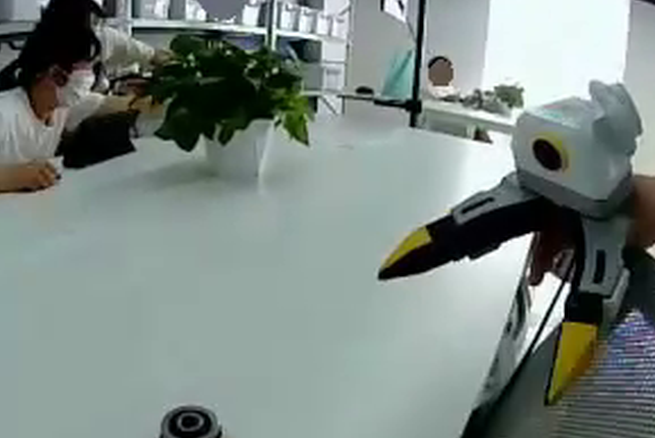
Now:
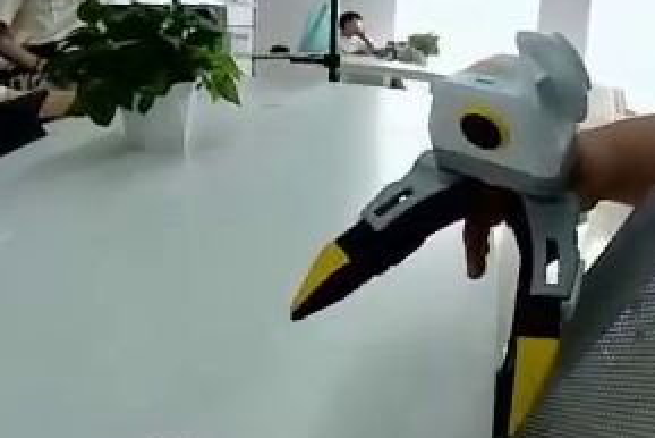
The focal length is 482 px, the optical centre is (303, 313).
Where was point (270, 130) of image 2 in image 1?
[343, 168]
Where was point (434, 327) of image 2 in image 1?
[434, 355]
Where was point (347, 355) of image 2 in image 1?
[353, 367]
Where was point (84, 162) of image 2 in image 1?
[165, 181]
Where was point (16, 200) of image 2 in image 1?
[102, 207]
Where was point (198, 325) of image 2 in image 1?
[237, 329]
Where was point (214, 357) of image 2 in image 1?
[244, 354]
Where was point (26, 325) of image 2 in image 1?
[97, 310]
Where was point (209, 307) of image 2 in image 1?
[250, 316]
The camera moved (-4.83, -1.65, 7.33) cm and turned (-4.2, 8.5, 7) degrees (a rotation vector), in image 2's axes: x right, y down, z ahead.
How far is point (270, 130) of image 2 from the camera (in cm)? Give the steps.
Match in image 1: (343, 168)
Lens distortion: too large to triangulate
Depth by eye ≈ 95.6 cm
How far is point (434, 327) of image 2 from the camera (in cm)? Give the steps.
Match in image 1: (434, 355)
Lens distortion: small
With the camera's turn undone = (434, 355) rotated by (4.2, -8.5, -7) degrees = (361, 307)
Disparity in x = 361 − 434 = -73 px
Pixels from centre = 361 − 303 = 58 px
Depth = (focal length × move right − pixels from centre × move ahead) ÷ disparity = (482 × (-4.83) − 58 × 7.33) ÷ (-73) = (-2328.06 − 425.14) ÷ (-73) = -2753.2 ÷ (-73) = 37.7 cm
